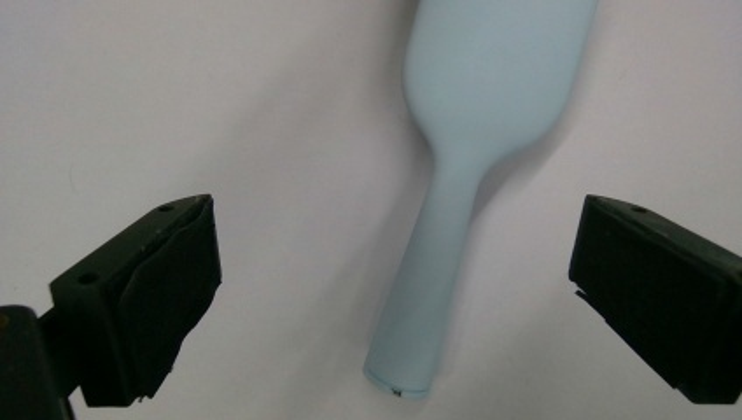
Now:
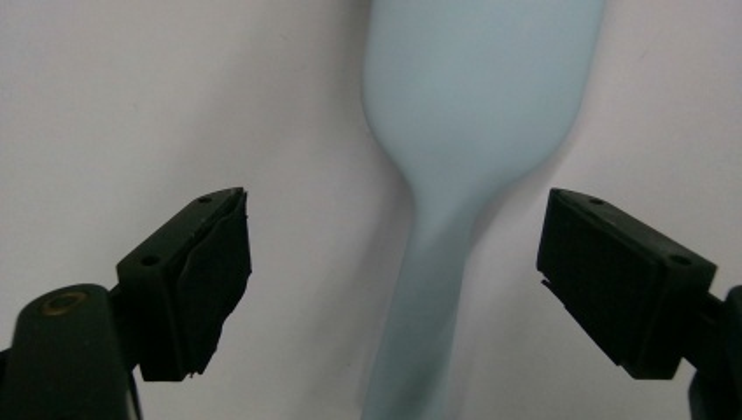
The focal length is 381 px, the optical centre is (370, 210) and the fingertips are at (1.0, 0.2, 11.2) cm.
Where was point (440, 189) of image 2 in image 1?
[456, 154]
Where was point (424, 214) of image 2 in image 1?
[441, 174]
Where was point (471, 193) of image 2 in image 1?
[480, 159]
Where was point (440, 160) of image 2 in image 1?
[458, 130]
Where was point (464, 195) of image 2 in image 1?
[475, 160]
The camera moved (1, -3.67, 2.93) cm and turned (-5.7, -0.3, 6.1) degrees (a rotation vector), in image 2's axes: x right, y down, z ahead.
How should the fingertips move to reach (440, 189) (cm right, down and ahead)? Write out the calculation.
Same point in image 1: (456, 154)
Lens distortion: small
Corrected for the turn = (456, 154) rotated by (5.7, 0.3, -6.1) degrees = (451, 105)
Parallax in y = 105 - 189 = -84 px
Pixels from centre = 105 - 210 = -105 px
Depth = (focal length * move down - pixels from centre * move ahead) / parallax = (381 * (-3.67) - (-105) * 2.93) / (-84) = (-1398.27 - (-307.65)) / (-84) = -1090.62 / (-84) = 13.0 cm
Right of the camera = (x - centre x) * depth / focal length = (440 - 370) * 13.0 / 381 = 2.4 cm
Down from the camera = (y - centre y) * depth / focal length = (189 - 210) * 13.0 / 381 = -0.7 cm
Offset = (right, down, depth) - fingertips = (2.4, -0.7, 13.0) - (1.0, 0.2, 11.2) = (1.4, -0.9, 1.8) cm
Between the fingers? no
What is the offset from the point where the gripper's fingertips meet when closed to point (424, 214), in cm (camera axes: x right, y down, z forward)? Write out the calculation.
Same point in image 1: (441, 174)
Lens distortion: small
Corrected for the turn = (441, 174) rotated by (5.7, 0.3, -6.1) degrees = (438, 128)
Parallax in y = 128 - 214 = -86 px
Pixels from centre = 128 - 210 = -82 px
Depth = (focal length * move down - pixels from centre * move ahead) / parallax = (381 * (-3.67) - (-82) * 2.93) / (-86) = (-1398.27 - (-240.26)) / (-86) = -1158.01 / (-86) = 13.5 cm
Right of the camera = (x - centre x) * depth / focal length = (424 - 370) * 13.5 / 381 = 1.9 cm
Down from the camera = (y - centre y) * depth / focal length = (214 - 210) * 13.5 / 381 = 0.1 cm
Offset = (right, down, depth) - fingertips = (1.9, 0.1, 13.5) - (1.0, 0.2, 11.2) = (0.9, -0.1, 2.3) cm
Between the fingers? no
